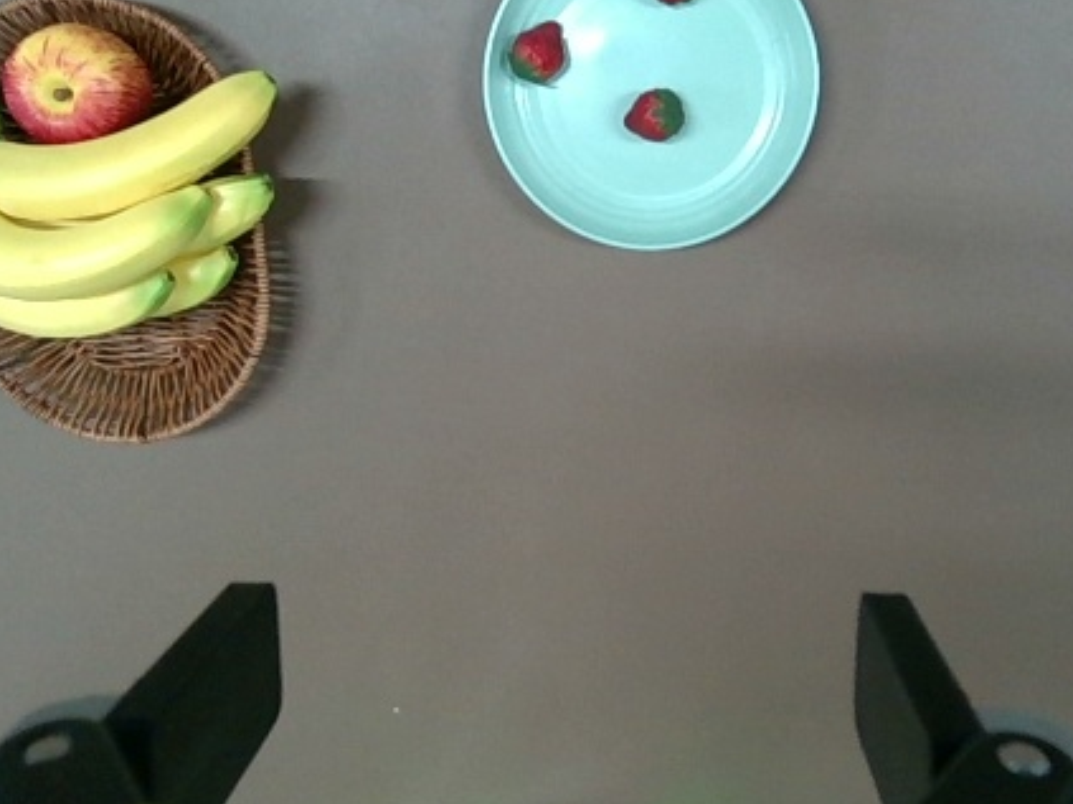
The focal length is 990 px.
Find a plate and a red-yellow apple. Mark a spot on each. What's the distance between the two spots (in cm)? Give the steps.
Plate: at (734, 49), depth ≈ 59.7 cm
Red-yellow apple: at (74, 82), depth ≈ 54.8 cm
Difference in the image plane ≈ 37.6 cm
Depth difference = 59.7 − 54.8 = 4.9 cm
Total distance = √(difference in the image plane² + depth difference²) = √(37.6² + 4.9²) = 37.9 cm
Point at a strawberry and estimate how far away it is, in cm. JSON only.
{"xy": [655, 115], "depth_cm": 57.7}
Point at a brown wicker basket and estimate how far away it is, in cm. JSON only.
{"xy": [158, 379], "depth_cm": 64.4}
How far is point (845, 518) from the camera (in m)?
0.66
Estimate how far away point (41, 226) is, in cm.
54.9
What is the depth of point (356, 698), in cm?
69.5
